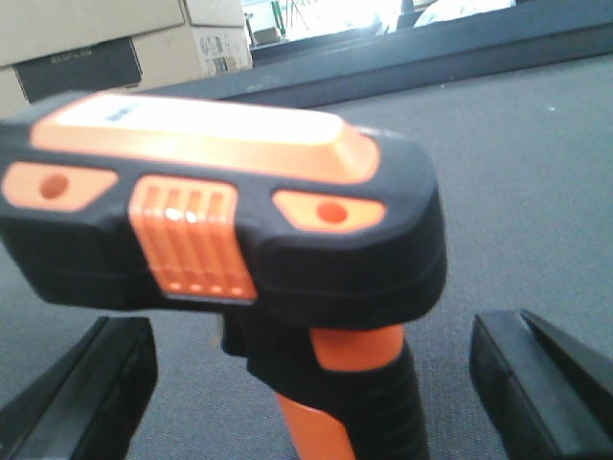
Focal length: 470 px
the point at (254, 354)-the point at (20, 13) closer to camera: The point at (254, 354)
sensor-to-point at (179, 178) distance: 0.103m
the point at (535, 177) vs the point at (313, 89) nearer camera: The point at (535, 177)
the point at (382, 44) z-depth: 0.675m
